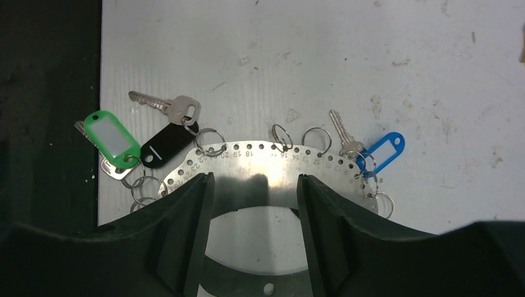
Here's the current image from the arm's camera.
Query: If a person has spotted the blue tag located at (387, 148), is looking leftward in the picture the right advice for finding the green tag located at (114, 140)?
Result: yes
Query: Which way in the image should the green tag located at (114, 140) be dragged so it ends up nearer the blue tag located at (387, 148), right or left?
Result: right
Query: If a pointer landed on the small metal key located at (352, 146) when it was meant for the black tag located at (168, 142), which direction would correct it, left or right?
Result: left
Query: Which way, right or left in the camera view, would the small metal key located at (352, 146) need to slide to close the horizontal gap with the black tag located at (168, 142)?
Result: left
